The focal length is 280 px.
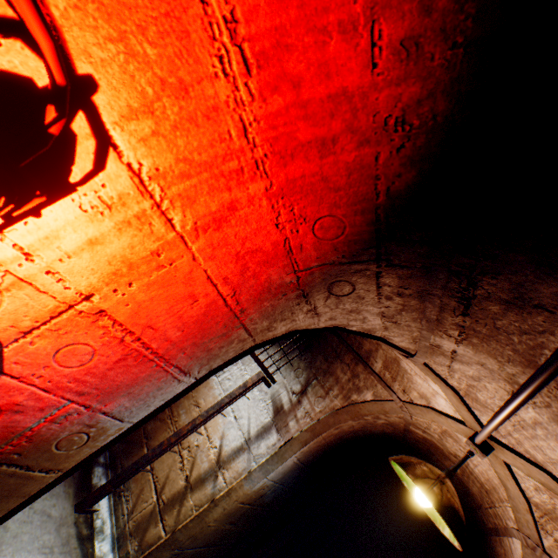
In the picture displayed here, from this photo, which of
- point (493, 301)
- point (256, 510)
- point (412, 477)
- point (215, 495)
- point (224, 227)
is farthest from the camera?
point (256, 510)

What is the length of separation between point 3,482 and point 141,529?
85.6 inches

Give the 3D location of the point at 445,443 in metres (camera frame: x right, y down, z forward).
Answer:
(1.35, 1.34, 2.28)

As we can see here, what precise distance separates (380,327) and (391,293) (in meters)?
0.30

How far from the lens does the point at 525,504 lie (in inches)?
63.8

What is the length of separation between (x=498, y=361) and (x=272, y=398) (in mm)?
2330

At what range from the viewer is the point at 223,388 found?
3.29 metres

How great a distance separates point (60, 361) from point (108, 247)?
17.7 inches

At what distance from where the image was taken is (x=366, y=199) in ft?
2.88

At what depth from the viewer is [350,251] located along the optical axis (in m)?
1.06

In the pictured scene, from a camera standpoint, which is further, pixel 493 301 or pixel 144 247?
pixel 493 301

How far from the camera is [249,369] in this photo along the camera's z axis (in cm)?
335

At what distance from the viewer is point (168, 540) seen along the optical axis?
98.6 inches

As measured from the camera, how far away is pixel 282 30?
23.3 inches

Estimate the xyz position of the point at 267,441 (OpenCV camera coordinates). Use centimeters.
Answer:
(-12, 162, 279)

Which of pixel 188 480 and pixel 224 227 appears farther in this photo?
pixel 188 480

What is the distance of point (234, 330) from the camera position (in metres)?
1.26

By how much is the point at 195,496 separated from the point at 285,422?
1066 mm

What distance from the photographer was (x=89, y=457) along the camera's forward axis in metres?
1.27

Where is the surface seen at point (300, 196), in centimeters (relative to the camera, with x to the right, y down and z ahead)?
(7, -26, 89)

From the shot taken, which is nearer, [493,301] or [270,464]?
[493,301]

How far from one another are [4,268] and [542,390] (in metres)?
1.81

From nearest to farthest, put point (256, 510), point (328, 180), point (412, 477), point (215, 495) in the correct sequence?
point (328, 180) → point (412, 477) → point (215, 495) → point (256, 510)
